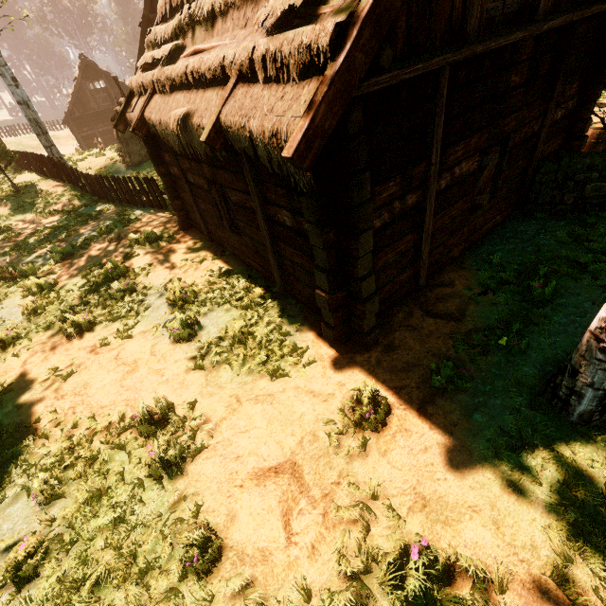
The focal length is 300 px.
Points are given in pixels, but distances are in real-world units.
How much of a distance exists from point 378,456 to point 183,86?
7179 millimetres

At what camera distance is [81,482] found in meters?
4.27

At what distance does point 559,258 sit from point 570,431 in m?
3.81

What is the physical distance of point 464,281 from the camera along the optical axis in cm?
607

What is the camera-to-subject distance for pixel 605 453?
11.4ft

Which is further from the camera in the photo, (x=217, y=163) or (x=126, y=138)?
(x=126, y=138)

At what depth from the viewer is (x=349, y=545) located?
325 cm

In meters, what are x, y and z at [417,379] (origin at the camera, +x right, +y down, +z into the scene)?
(1.74, 1.16, 4.61)

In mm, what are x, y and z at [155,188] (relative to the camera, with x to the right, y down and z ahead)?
(-5736, -4445, 11805)

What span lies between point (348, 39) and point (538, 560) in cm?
526

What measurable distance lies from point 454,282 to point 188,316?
567 cm

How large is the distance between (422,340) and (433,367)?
724mm

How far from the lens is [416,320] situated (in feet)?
18.1

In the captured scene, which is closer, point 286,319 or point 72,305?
point 286,319

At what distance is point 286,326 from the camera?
599cm

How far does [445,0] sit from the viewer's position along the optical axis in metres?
3.90

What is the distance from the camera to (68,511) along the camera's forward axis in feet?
13.1

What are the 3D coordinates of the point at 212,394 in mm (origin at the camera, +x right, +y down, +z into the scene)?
(-1510, 1525, 5059)

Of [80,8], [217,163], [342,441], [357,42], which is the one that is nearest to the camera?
[357,42]

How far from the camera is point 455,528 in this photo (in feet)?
10.5

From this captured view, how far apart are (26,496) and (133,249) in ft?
24.5

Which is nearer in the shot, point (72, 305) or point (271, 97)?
point (271, 97)

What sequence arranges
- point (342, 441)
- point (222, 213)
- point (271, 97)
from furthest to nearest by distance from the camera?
point (222, 213) → point (342, 441) → point (271, 97)
